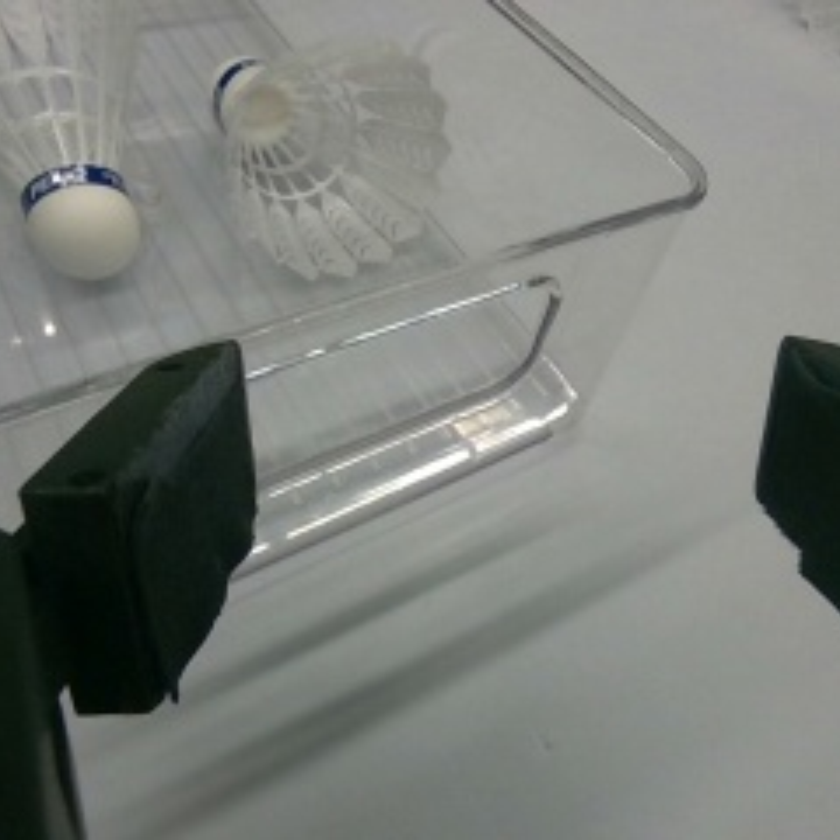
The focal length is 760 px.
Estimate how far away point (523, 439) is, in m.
0.20
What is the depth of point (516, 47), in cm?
32.2
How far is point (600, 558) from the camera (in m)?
0.18
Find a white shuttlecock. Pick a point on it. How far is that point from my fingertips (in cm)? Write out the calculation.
Where the fingertips would meet: pixel (488, 387), depth ≈ 10.8 cm
White shuttlecock: pixel (327, 113), depth ≈ 23.0 cm
Forward = object depth − fingertip depth = 23.0 − 10.8 = 12.2 cm
Right of the fingertips ≈ -4.4 cm
Down from the fingertips ≈ -8.9 cm
Total distance = √(forward² + right² + down²) = √(12.2² + (-4.4)² + (-8.9)²) = 15.7 cm
